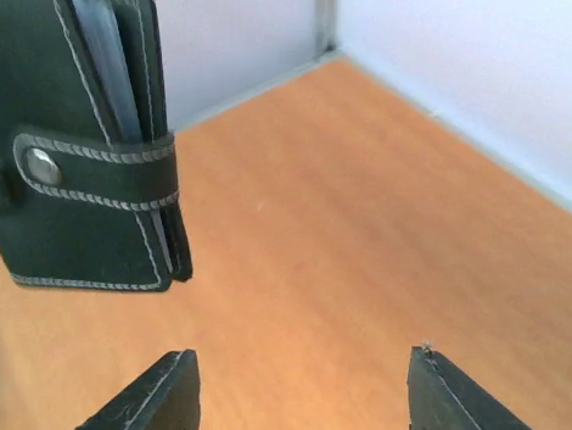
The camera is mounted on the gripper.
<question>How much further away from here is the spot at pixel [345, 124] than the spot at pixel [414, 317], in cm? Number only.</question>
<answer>21.1</answer>
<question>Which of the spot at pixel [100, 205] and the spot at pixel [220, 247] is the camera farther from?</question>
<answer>spot at pixel [220, 247]</answer>
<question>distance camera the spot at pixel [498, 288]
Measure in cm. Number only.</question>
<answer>54.6</answer>
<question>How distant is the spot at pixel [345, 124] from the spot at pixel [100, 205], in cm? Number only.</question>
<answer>62.7</answer>
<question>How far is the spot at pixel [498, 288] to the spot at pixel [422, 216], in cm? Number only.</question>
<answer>12.9</answer>
